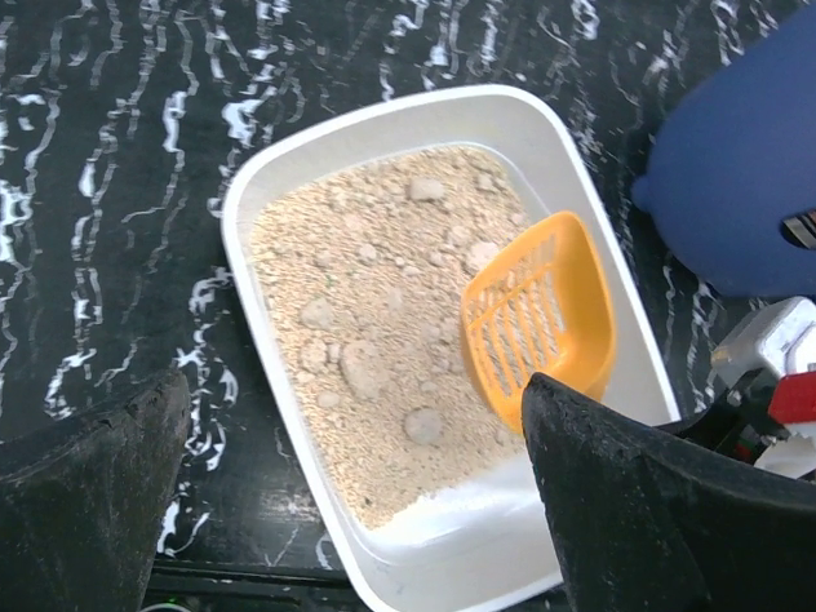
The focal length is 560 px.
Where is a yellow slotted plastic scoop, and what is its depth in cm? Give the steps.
Pixel: (539, 323)
Edge pixels: (462, 354), (609, 293)
Span in pixels = √((609 - 462)² + (354 - 293)²) = 159 px
Actual span ≈ 9.7 cm
Depth = focal length × actual span / span in pixels = 560 × 9.7 / 159 = 34.2 cm
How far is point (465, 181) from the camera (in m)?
0.478
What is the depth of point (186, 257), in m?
0.444
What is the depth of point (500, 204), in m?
0.482
